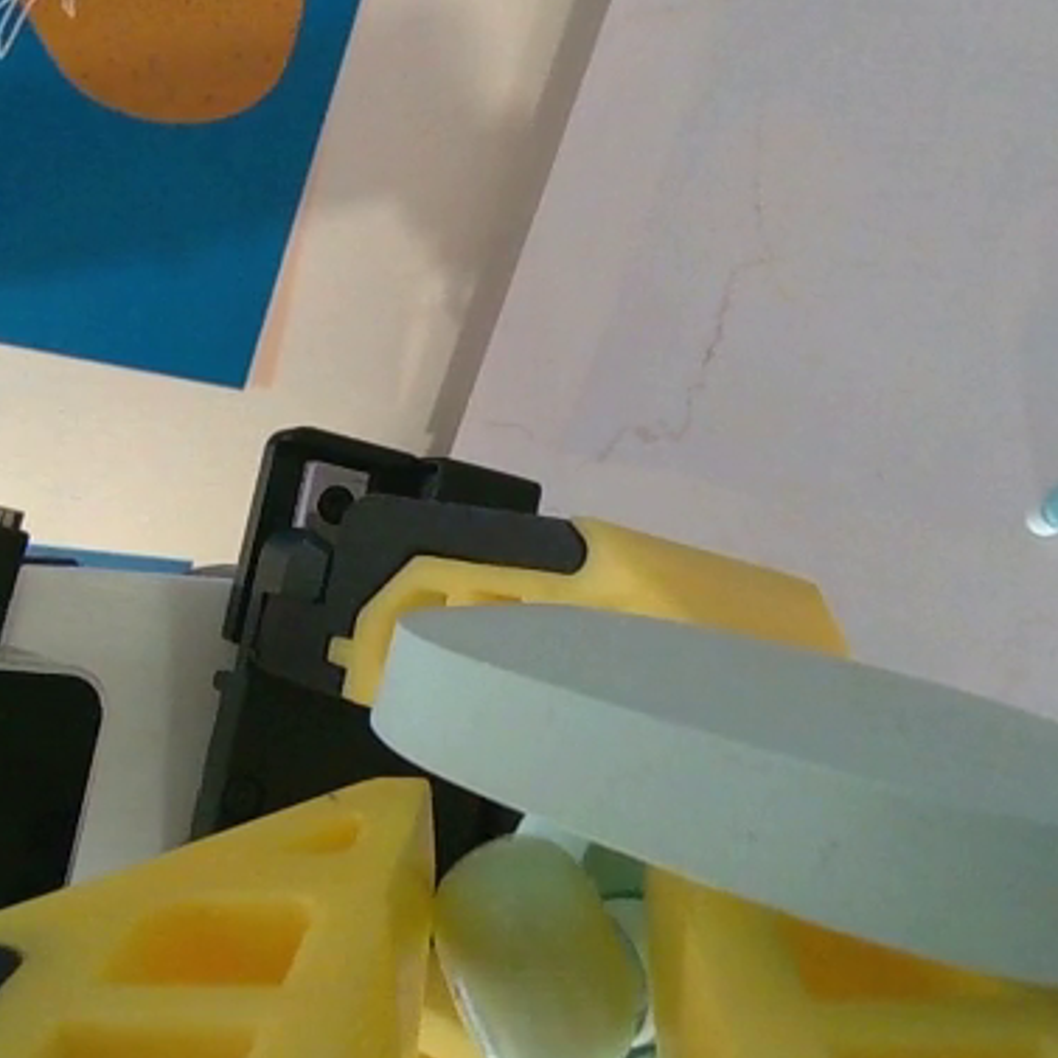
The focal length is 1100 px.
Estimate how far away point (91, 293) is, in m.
0.638
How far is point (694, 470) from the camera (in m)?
0.529
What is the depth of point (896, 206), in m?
0.453
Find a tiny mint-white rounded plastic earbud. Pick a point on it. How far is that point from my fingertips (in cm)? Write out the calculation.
Where the fingertips would meet: pixel (540, 833), depth ≈ 9.4 cm
Tiny mint-white rounded plastic earbud: pixel (540, 969), depth ≈ 8.6 cm
Forward = object depth − fingertip depth = 8.6 − 9.4 = -0.8 cm
Right of the fingertips ≈ 0.0 cm
Down from the fingertips ≈ 0.8 cm
Distance = √(forward² + right² + down²) = √((-0.8)² + 0.0² + 0.8²) = 1.1 cm
